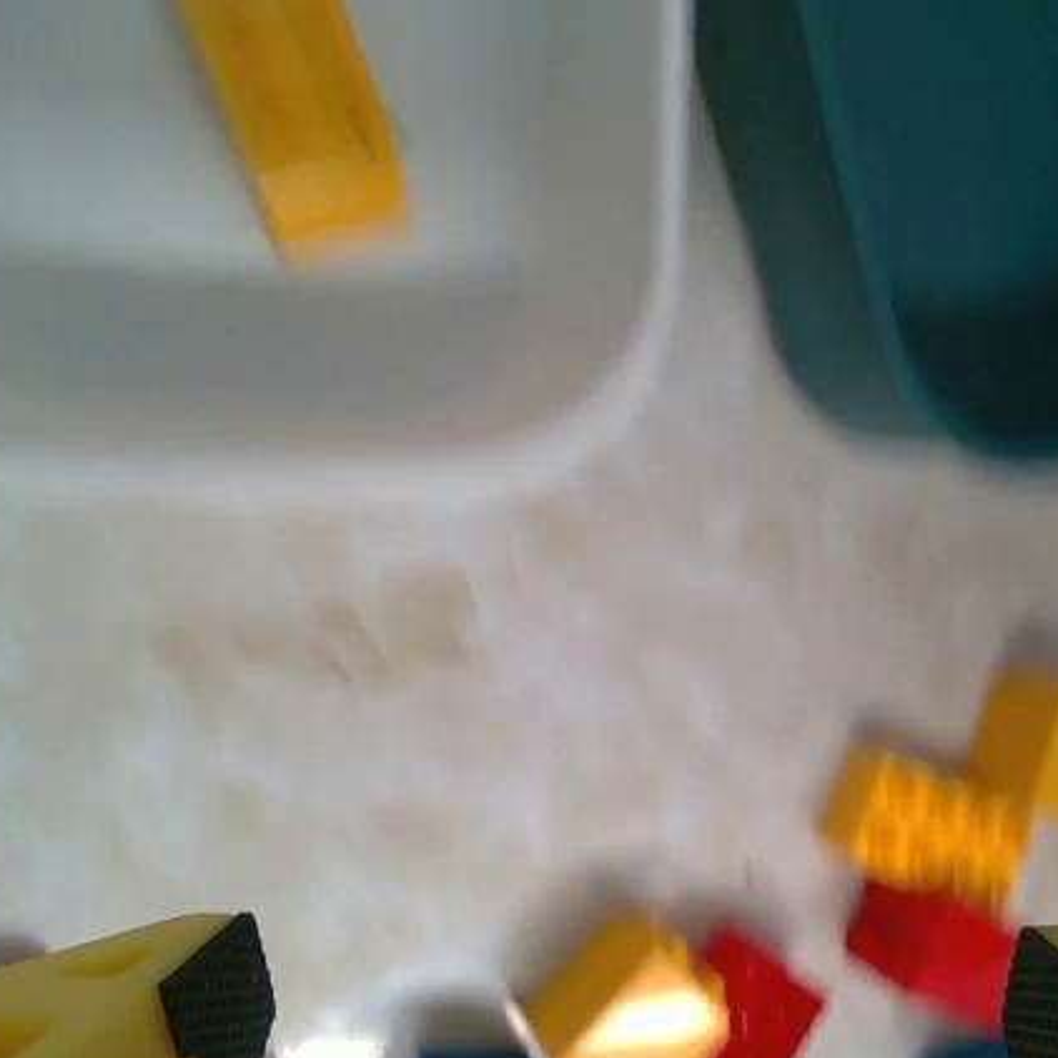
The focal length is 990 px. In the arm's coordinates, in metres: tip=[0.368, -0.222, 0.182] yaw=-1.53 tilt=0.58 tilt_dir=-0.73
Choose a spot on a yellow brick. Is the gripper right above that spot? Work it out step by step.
Yellow brick: at (628, 1016)
Spot straight below the gripper: (355, 715)
Gap right in the picture ≈ 0.061 m
Gap up in the picture ≈ -0.076 m
Picture right, in the arm's axes = (cos(yaw), sin(yaw)) = (cos(-1.53), sin(-1.53)) = (0.041, -0.999)
Picture up, in the arm's axes = (-sin(yaw), cos(yaw)) = (0.999, 0.041)
Move = gap right × picture right + gap up × picture up = 0.061 × (0.041, -0.999) + (-0.076) × (0.999, 0.041) = (-0.073, -0.064) m
New position = tip + move = (0.368, -0.222) + (-0.073, -0.064) = (0.295, -0.286) m
Distance to move = √((-0.073)² + (-0.064)²) = 0.097 m
Lined up (within 0.02 m)? 0.097 ≥ 0.02, so no
